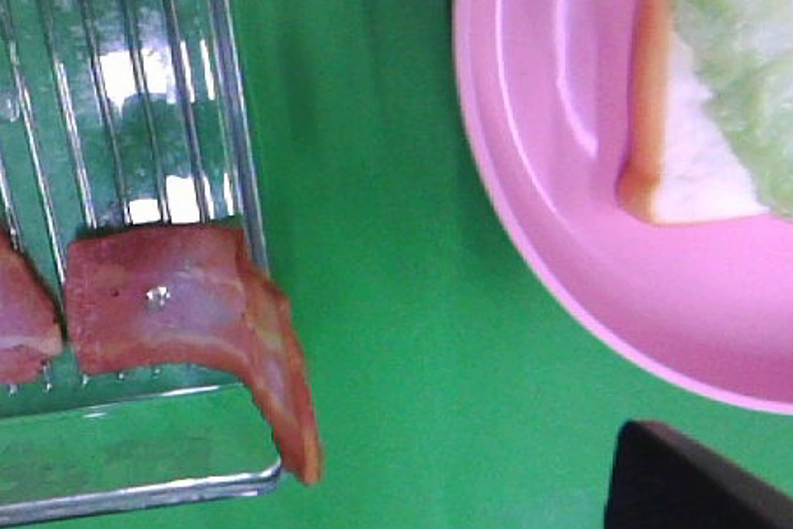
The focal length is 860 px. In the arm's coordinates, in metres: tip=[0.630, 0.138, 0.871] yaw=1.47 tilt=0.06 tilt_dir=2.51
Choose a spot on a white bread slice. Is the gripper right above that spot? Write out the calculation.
White bread slice: pixel (683, 176)
Spot straight below the gripper: (258, 310)
Offset right in the picture ≈ 0.110 m
Offset up in the picture ≈ 0.022 m
Picture right, in the arm's axes = (cos(yaw), sin(yaw)) = (cos(1.47), sin(1.47)) = (0.101, 0.995)
Picture up, in the arm's axes = (-sin(yaw), cos(yaw)) = (-0.995, 0.101)
Move = offset right × picture right + offset up × picture up = 0.110 × (0.101, 0.995) + 0.022 × (-0.995, 0.101) = (-0.011, 0.112) m
New position = tip + move = (0.630, 0.138) + (-0.011, 0.112) = (0.619, 0.250) m
Distance to move = √((-0.011)² + 0.112²) = 0.113 m
Lined up (within 0.02 m)? 0.113 ≥ 0.02, so no
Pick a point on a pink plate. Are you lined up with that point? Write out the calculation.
Pink plate: pixel (718, 307)
Spot straight below the gripper: (258, 310)
Offset right in the picture ≈ 0.131 m
Offset up in the picture ≈ -0.017 m
Picture right, in the arm's axes = (cos(yaw), sin(yaw)) = (cos(1.47), sin(1.47)) = (0.101, 0.995)
Picture up, in the arm's axes = (-sin(yaw), cos(yaw)) = (-0.995, 0.101)
Move = offset right × picture right + offset up × picture up = 0.131 × (0.101, 0.995) + (-0.017) × (-0.995, 0.101) = (0.030, 0.129) m
New position = tip + move = (0.630, 0.138) + (0.030, 0.129) = (0.660, 0.267) m
Distance to move = √(0.030² + 0.129²) = 0.132 m
Lined up (within 0.02 m)? 0.132 ≥ 0.02, so no
